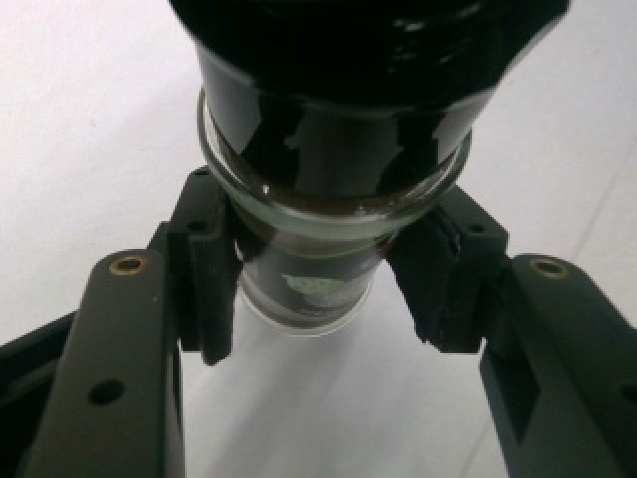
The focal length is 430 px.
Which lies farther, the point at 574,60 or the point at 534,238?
the point at 574,60

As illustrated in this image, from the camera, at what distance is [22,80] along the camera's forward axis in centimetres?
18.8

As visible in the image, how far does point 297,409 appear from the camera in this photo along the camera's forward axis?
0.141m

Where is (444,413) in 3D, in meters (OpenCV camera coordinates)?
(0.041, 0.058, 0.146)

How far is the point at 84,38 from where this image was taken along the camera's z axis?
203 millimetres

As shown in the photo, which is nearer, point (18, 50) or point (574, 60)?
point (18, 50)

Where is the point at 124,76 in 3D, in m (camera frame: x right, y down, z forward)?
(-0.091, -0.076, 0.195)

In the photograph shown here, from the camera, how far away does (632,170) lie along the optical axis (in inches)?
7.82

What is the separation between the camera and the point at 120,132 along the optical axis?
18.1cm

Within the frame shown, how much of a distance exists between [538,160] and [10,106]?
0.235 metres

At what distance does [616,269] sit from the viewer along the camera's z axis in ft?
0.576

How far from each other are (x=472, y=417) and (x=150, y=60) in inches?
7.97

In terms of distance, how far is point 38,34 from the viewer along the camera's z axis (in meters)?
0.201

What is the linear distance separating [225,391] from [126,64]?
15.7 cm

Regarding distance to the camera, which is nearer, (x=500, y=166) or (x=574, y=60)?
(x=500, y=166)

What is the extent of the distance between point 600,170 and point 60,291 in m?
0.227

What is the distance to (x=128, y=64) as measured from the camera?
0.198 metres

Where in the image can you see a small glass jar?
(333,150)
